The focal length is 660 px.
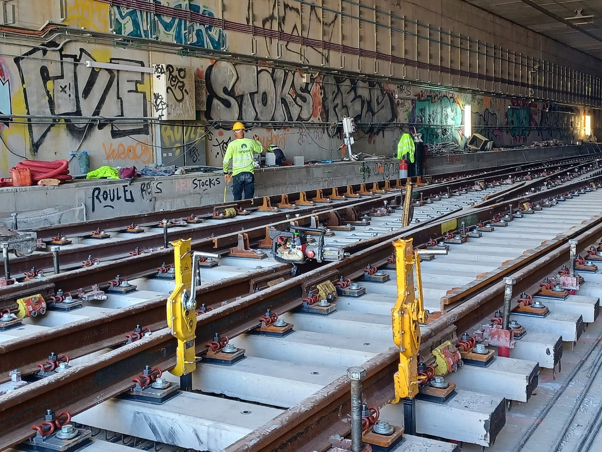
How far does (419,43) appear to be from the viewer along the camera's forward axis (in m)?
30.1

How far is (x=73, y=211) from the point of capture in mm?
12981

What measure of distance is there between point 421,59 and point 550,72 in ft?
66.9

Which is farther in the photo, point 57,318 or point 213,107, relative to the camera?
point 213,107

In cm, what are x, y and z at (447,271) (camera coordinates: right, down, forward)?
(160, 49, 714)

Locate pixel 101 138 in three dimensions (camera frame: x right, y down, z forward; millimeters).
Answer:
(-4692, -2048, 15817)

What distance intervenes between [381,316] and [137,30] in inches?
523

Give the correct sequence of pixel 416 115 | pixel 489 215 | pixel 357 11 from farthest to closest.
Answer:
pixel 416 115 > pixel 357 11 > pixel 489 215

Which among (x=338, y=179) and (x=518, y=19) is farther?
(x=518, y=19)

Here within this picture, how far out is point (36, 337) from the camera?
14.1 ft

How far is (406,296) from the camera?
11.9 ft

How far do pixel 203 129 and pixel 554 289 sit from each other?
45.7 ft

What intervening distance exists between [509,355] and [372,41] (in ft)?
76.8

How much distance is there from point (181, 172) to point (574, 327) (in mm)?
12018

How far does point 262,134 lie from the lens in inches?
823

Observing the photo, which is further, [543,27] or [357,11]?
[543,27]

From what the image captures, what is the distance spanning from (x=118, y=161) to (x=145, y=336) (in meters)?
12.7

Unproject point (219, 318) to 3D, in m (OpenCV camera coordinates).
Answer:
(-0.57, 0.65, 4.67)

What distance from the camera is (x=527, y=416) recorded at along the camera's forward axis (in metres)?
4.20

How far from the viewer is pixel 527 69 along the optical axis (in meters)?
42.6

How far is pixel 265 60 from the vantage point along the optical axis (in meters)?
20.8

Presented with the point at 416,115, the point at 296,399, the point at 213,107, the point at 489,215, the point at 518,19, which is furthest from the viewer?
the point at 518,19

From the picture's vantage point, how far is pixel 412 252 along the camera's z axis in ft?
12.6
